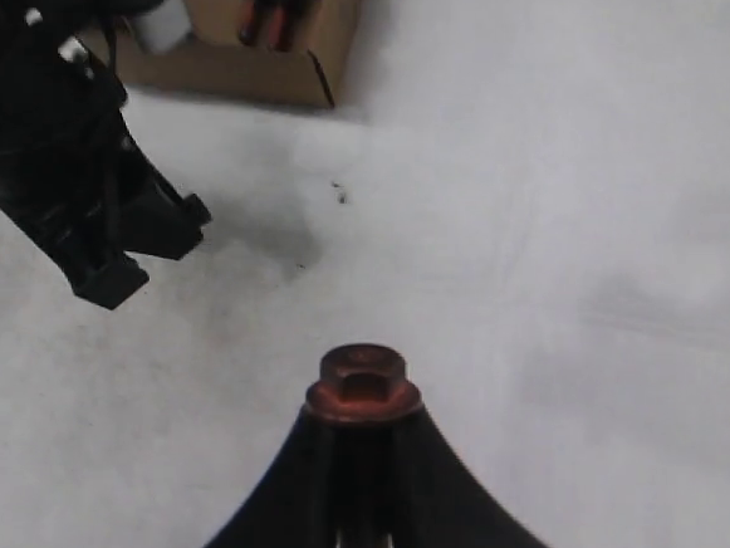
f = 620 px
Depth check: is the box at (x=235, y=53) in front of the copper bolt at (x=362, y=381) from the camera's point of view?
Nope
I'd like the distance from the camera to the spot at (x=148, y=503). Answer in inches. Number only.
12.9
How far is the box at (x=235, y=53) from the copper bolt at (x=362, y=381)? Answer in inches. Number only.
11.2
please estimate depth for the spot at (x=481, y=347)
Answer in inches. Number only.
12.5
